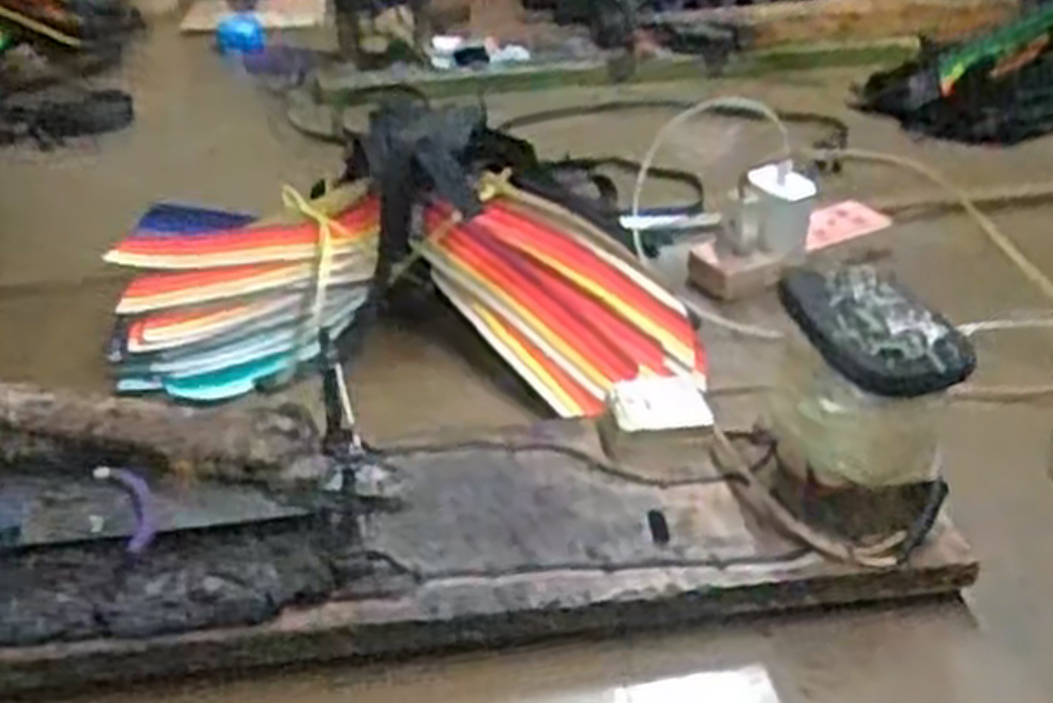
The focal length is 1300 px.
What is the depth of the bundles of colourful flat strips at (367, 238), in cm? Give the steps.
Edges: (115, 305), (698, 328)
Real size ~ 36.6 cm
Size in the image = sqrt((698 - 115)**2 + (328 - 305)**2) = 583 px
Distance = focal length * real size / size in the image = 1300 * 36.6 / 583 = 81.6 cm
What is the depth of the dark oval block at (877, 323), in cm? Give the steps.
Edges: (790, 268), (950, 388)
Real size ~ 8.7 cm
Size in the image = sqrt((950 - 790)**2 + (388 - 268)**2) = 200 px
Distance = focal length * real size / size in the image = 1300 * 8.7 / 200 = 56.5 cm
